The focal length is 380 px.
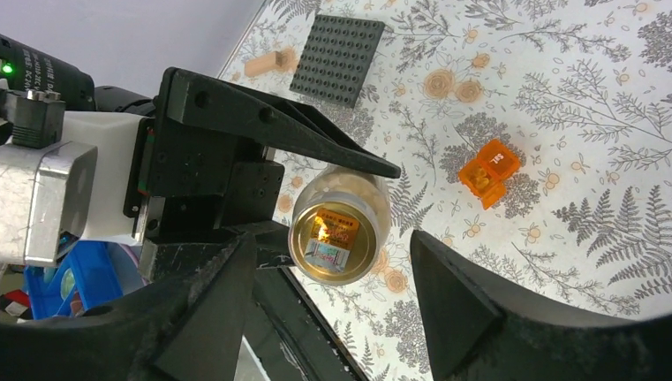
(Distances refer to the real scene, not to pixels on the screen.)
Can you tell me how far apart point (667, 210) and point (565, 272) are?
0.338ft

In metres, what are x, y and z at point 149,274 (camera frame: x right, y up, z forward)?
(-0.087, -0.039, 0.178)

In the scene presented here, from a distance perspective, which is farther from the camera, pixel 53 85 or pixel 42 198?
pixel 53 85

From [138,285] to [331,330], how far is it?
1.531 feet

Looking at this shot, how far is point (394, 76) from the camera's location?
0.52 meters

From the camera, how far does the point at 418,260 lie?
0.433 feet

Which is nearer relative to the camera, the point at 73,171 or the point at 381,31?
the point at 73,171

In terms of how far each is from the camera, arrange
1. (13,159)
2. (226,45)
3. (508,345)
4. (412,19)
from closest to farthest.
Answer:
(508,345)
(13,159)
(412,19)
(226,45)

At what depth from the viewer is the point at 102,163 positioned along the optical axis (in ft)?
0.55

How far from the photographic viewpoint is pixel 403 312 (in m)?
0.47

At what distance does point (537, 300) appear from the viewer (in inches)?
3.14

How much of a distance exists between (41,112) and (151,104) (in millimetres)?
107

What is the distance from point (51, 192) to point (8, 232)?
0.02 meters

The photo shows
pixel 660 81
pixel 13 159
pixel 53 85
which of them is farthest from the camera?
pixel 660 81

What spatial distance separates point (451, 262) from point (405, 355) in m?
0.40

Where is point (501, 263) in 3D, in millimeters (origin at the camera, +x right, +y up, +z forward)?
(181, -80, 418)

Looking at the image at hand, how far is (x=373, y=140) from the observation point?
0.53 metres

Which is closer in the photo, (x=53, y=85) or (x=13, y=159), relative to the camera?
(x=13, y=159)

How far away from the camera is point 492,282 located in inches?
3.57

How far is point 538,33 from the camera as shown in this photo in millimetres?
429

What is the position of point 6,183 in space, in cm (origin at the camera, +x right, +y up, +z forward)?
(-11.0, 0.2, 12.6)

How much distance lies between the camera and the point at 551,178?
0.40 metres

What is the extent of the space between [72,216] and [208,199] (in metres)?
0.08
